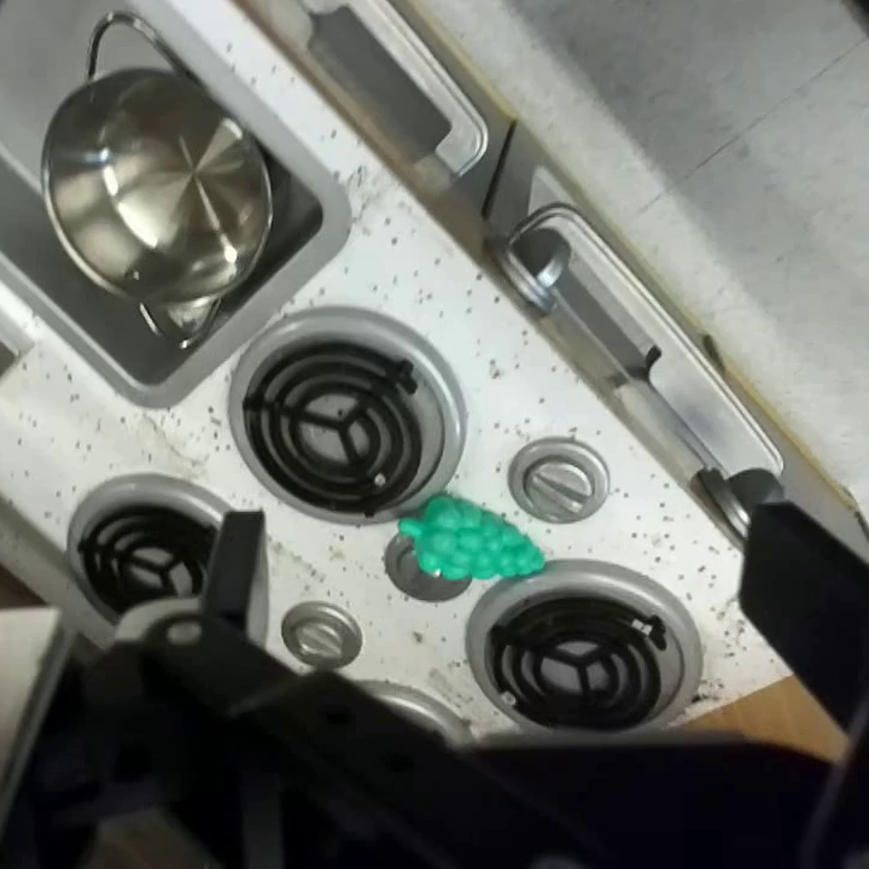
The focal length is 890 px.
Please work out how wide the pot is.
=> 12.7 centimetres
